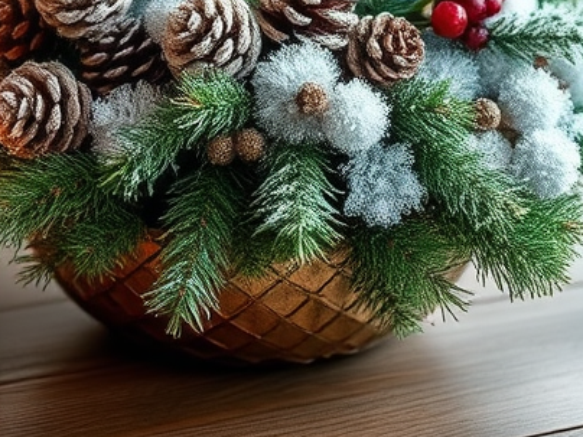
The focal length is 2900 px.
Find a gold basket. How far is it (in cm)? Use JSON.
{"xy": [240, 313], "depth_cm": 137.7}
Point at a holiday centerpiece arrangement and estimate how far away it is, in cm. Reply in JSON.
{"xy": [273, 69], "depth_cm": 134.5}
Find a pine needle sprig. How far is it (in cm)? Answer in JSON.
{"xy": [582, 36], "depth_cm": 139.4}
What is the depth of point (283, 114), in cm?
134.2
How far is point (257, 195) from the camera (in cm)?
133.1
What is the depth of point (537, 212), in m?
1.358
